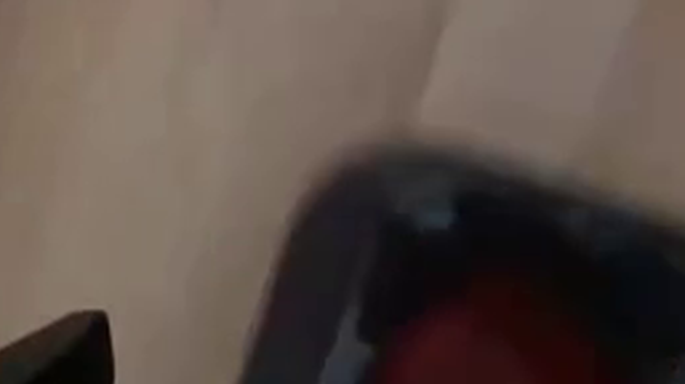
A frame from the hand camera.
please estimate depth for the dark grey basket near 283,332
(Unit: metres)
0.268 m from the camera.
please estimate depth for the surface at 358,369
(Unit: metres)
0.263 m from the camera.
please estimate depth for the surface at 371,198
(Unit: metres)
0.261 m from the camera.
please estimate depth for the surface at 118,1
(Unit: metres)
0.271 m from the camera.
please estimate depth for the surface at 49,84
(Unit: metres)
0.277 m from the camera.
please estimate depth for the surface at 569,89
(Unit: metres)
0.250 m from the camera.
